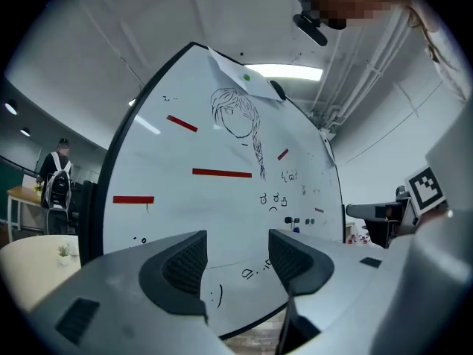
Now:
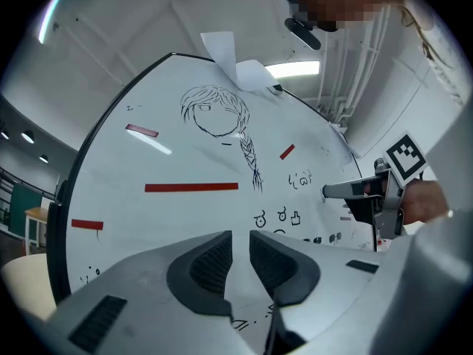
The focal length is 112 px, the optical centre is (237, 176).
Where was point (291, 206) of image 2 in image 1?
[282, 193]
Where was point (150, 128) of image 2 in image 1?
[190, 123]
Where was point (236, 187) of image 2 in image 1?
[250, 176]
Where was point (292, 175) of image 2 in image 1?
[284, 172]
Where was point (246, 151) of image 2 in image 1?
[257, 151]
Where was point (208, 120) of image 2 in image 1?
[232, 123]
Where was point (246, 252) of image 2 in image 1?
[254, 219]
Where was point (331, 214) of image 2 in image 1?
[308, 204]
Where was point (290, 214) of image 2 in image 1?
[281, 198]
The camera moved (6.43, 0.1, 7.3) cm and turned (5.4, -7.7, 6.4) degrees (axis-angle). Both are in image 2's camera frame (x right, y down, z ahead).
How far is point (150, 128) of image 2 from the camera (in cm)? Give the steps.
In image 1: (190, 123)
Lens distortion: too large to triangulate
Depth ~ 14.9 cm
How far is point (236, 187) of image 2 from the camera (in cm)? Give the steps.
In image 1: (250, 176)
Lens distortion: small
With the camera's turn undone = (250, 176) rotated by (-5.4, 7.7, -6.4) degrees = (266, 184)
Shift in x = 266 - 236 = 30 px
Pixels from centre = 266 - 237 = 29 px
Depth = (focal length * move right - pixels from centre * move ahead) / shift = (112 * 6.43 - 29 * 7.3) / 30 = (720.16 - 211.7) / 30 = 508.46 / 30 = 16.9 cm
